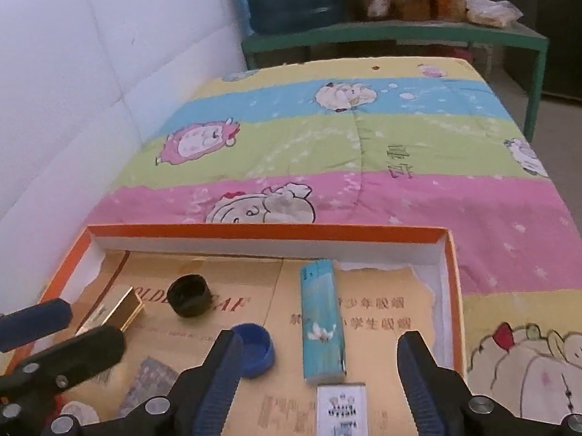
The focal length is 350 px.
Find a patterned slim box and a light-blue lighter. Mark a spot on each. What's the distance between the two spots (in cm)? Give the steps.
Patterned slim box: at (146, 382), depth ≈ 16.3 cm
Light-blue lighter: at (321, 319), depth ≈ 19.2 cm
Difference in the image plane ≈ 10.3 cm
Depth difference = 19.2 - 16.3 = 2.9 cm
Straight-line distance = √(difference in the image plane² + depth difference²) = √(10.3² + 2.9²) = 10.7 cm
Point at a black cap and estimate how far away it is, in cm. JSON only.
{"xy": [189, 295], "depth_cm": 22.4}
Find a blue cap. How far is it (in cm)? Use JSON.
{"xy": [254, 348], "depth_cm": 18.4}
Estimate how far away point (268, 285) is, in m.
0.228
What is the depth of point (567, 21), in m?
1.135
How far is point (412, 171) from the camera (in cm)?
29.9
